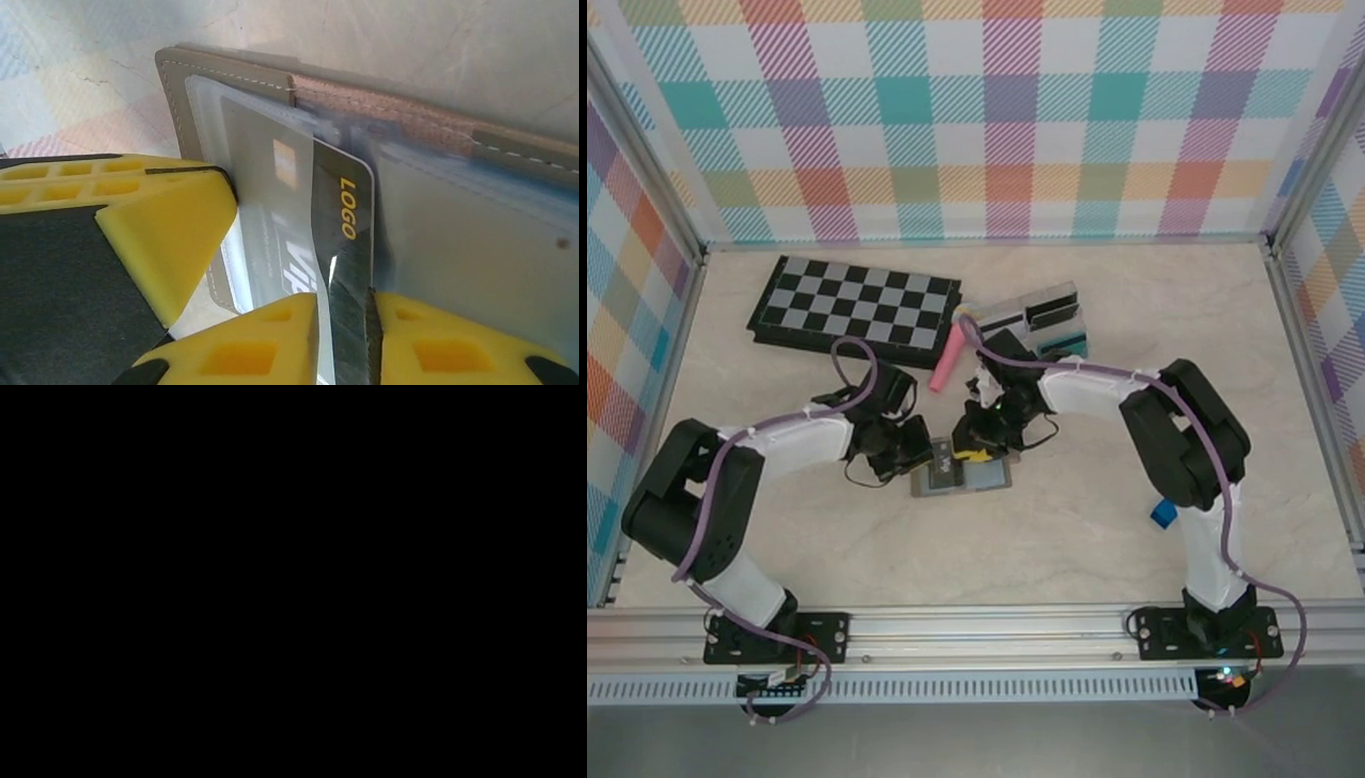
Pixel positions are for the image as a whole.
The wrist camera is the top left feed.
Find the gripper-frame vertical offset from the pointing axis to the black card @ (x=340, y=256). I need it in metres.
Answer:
0.005m up
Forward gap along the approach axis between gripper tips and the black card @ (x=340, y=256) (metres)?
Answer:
About 0.013m
